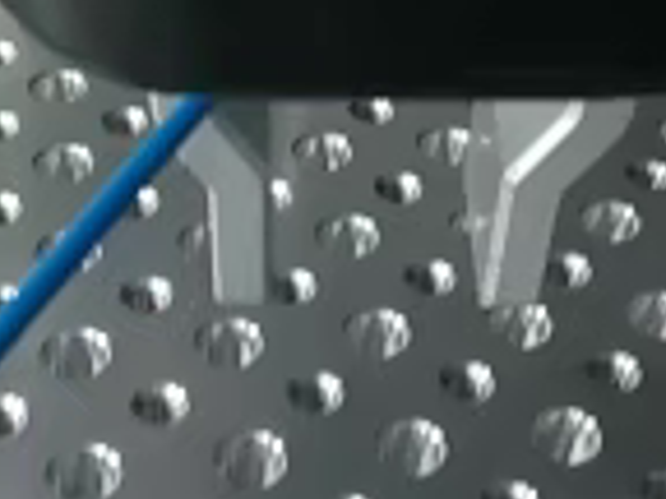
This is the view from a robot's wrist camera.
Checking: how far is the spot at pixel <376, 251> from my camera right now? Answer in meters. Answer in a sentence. The z-distance from the camera to the spot at pixel <376, 251> is 0.201 meters.
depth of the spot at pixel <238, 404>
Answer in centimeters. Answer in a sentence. The depth of the spot at pixel <238, 404> is 17.7 centimeters.
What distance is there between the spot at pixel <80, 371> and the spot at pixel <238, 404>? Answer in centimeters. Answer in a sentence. A string stretched from the spot at pixel <80, 371> to the spot at pixel <238, 404> would measure 2.1 centimeters.
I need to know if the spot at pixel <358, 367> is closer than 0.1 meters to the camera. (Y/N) N.
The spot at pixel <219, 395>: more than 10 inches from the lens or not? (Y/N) N.
